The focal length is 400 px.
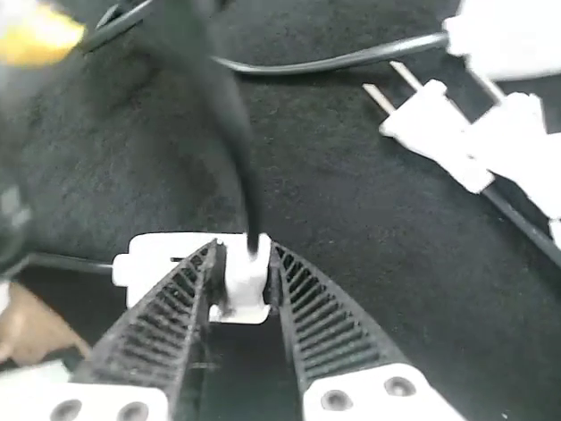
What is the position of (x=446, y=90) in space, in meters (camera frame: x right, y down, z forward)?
(0.058, -0.042, 0.144)

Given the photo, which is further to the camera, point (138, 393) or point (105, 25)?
point (105, 25)

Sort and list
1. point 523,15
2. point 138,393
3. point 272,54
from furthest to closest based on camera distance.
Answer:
1. point 272,54
2. point 523,15
3. point 138,393

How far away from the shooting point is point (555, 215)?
0.439ft

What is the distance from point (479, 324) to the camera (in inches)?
5.46

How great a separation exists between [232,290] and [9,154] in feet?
0.39

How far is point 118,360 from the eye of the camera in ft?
0.27

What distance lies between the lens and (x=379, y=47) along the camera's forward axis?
14.4cm

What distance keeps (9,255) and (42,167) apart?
3.8cm

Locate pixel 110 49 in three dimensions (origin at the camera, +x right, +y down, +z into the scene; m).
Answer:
(-0.069, -0.065, 0.163)

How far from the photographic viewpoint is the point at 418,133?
0.461ft

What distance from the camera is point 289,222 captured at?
149 mm

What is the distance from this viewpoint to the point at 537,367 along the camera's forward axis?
135 mm

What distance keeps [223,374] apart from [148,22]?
13.9cm

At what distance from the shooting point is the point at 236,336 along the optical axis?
0.15 m

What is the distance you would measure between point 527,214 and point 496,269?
0.02 metres
